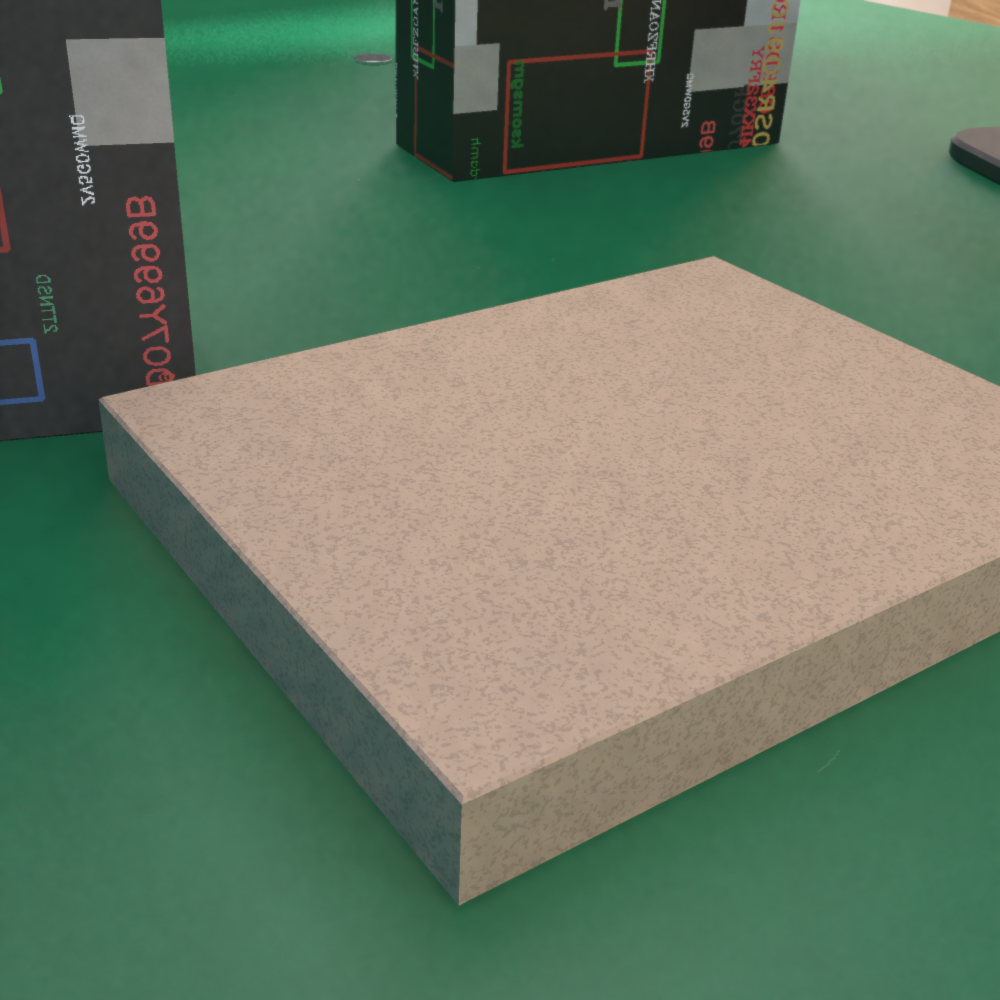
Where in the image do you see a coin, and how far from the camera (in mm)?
[372,59], 716 mm

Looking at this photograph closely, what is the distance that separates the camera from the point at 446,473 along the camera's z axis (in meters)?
0.28

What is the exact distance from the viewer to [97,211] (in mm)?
308

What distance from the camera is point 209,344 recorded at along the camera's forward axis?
0.39 m

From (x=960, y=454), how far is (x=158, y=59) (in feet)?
0.68

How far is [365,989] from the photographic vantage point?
0.19m

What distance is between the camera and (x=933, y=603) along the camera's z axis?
25.2cm

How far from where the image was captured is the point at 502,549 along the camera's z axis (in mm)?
253

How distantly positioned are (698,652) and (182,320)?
17.0 cm

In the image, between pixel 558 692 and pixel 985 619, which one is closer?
pixel 558 692

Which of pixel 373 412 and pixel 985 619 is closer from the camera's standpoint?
pixel 985 619

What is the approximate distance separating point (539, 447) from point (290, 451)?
0.06 metres

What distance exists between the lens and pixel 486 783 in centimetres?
19.7

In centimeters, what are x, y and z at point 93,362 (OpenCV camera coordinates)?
(-10.4, -3.5, 32.6)

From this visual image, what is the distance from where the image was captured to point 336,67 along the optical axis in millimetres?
705

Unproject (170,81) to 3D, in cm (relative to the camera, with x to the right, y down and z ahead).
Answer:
(-17.1, -21.7, 66.3)

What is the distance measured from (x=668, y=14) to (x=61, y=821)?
0.44 meters

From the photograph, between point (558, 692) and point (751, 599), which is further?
point (751, 599)
